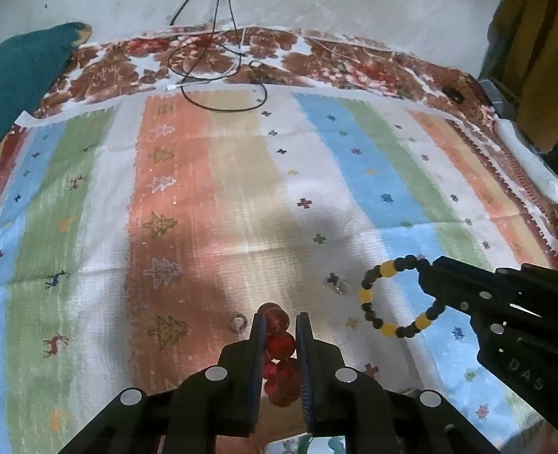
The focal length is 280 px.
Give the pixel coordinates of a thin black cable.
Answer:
(230, 111)

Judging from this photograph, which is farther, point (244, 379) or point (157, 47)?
point (157, 47)

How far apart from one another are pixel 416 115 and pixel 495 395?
2.306 ft

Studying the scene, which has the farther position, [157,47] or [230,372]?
[157,47]

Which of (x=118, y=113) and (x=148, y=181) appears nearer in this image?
(x=148, y=181)

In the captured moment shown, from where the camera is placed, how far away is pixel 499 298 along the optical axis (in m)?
0.108

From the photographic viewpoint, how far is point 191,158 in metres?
0.392

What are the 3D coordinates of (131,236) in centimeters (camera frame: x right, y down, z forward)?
(-17.4, 0.7, 29.4)

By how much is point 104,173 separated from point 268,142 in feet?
0.875

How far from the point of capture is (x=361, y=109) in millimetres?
603

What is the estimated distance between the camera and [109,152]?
1.233 feet

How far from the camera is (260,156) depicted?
0.418 m

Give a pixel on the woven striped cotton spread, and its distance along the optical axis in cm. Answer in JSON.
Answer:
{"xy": [208, 211], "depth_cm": 33.7}

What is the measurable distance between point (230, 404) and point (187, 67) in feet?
2.355

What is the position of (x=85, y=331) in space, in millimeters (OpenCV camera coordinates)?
(-199, 101, 216)

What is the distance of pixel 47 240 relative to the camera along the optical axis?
0.267 m

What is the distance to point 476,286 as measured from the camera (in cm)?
11.9

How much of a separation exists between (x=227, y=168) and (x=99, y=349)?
29.0cm

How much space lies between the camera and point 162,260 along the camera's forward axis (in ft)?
0.931
